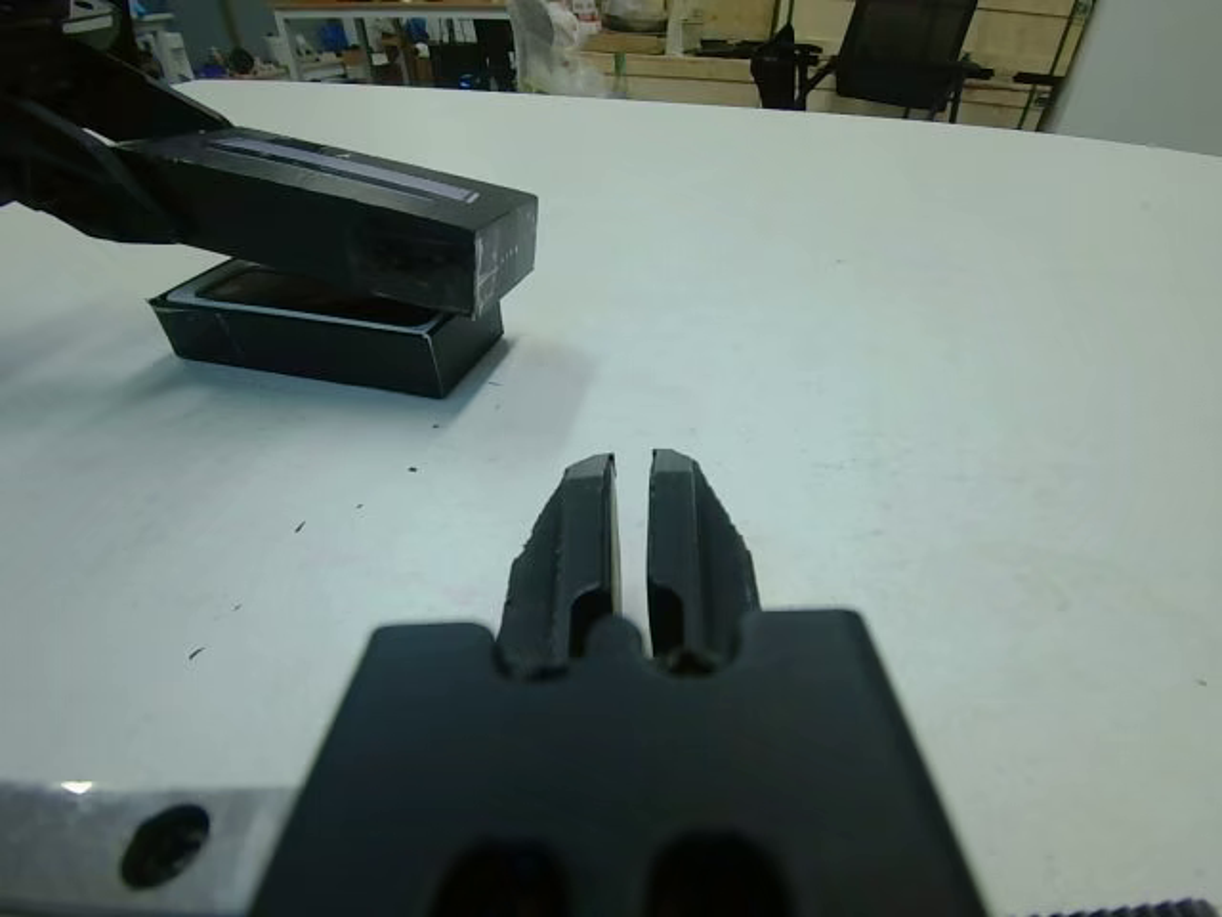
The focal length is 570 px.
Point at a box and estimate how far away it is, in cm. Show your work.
Location: (327, 335)
Opposite edges: (152, 300), (485, 353)
Size in pixels = sqrt((485 - 152)^2 + (353 - 300)^2) = 337 px
Real size: about 11.2 cm
Distance = focal length * real size / size in pixels = 570 * 11.2 / 337 = 18.9 cm
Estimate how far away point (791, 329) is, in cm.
22.8
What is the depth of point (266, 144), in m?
0.185
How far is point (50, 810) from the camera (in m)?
0.092
